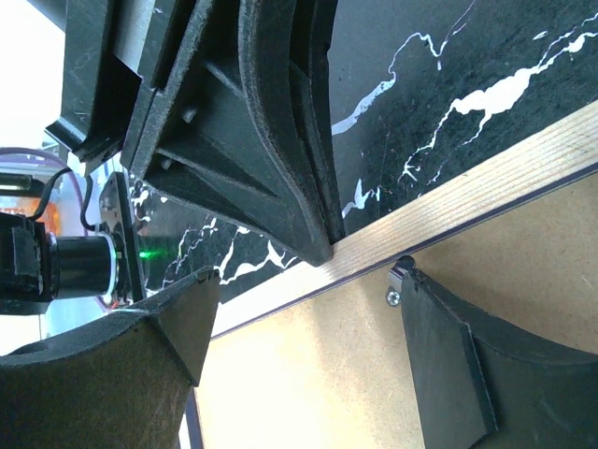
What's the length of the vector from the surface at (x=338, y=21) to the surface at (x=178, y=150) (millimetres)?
roughly 112 millimetres
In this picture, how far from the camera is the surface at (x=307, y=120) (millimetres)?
That's 134 millimetres.
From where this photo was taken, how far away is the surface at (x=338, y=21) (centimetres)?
I'd estimate 20 centimetres.
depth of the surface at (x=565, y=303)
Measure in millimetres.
It's about 113 millimetres away.
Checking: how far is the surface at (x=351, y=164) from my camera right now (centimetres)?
19 centimetres from the camera.
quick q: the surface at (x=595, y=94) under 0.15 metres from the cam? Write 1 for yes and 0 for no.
1
